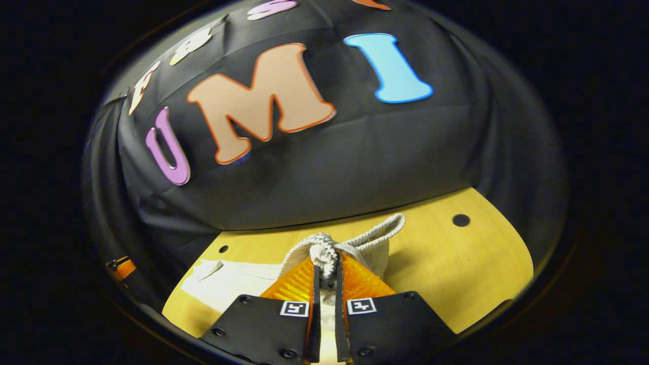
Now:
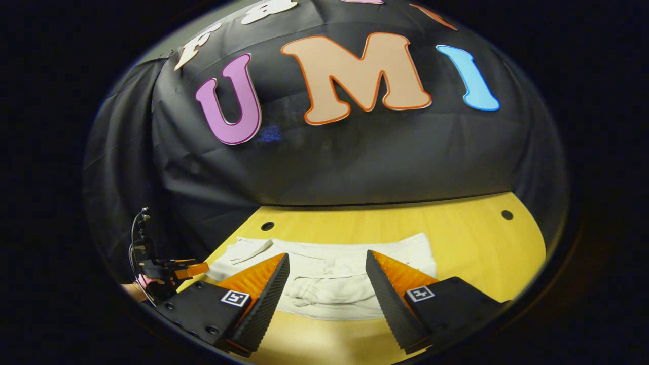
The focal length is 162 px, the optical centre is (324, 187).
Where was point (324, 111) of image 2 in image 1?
[229, 150]
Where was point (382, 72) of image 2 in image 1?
[273, 95]
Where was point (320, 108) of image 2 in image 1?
[225, 148]
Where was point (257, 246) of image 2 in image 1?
[211, 266]
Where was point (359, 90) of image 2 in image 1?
[253, 122]
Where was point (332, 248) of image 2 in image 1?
[265, 268]
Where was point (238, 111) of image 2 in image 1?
[173, 158]
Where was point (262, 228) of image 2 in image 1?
[220, 251]
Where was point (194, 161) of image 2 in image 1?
[159, 199]
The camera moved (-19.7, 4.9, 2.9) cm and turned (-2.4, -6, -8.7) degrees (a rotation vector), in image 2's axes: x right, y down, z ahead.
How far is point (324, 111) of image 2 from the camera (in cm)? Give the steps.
Match in image 1: (229, 150)
Lens distortion: too large to triangulate
Depth ≈ 37.3 cm
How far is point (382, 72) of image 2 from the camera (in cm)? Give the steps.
Match in image 1: (273, 95)
Lens distortion: too large to triangulate
Depth ≈ 28.9 cm
